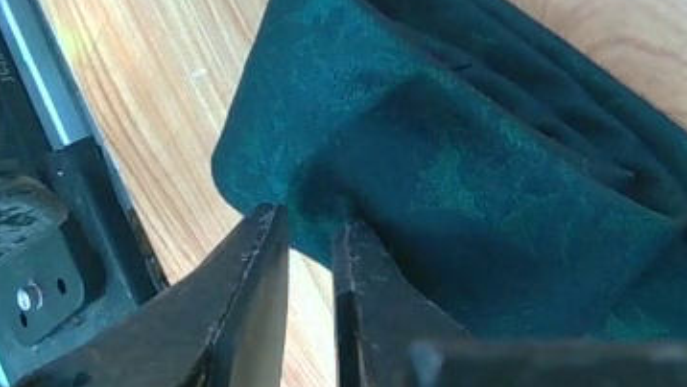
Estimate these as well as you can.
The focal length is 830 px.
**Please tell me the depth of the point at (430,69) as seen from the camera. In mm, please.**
129mm

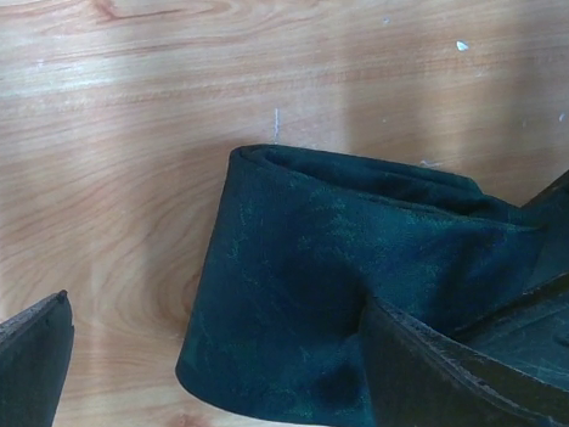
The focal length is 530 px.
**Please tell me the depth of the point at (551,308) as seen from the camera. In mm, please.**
126mm

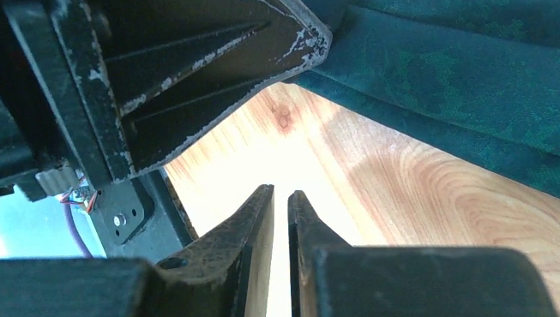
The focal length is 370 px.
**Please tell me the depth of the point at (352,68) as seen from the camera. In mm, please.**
146mm

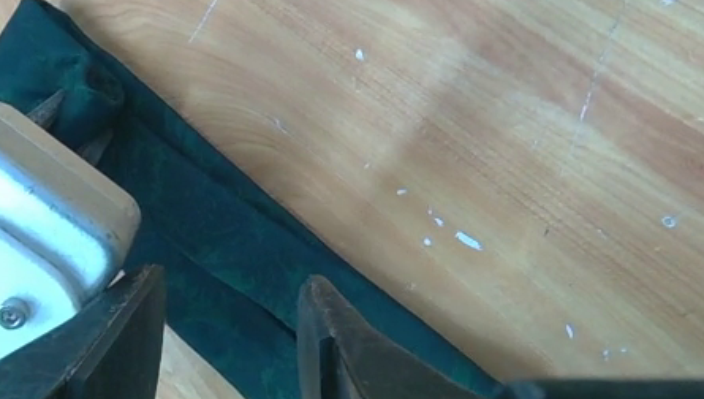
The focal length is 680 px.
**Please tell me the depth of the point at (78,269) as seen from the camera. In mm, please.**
114mm

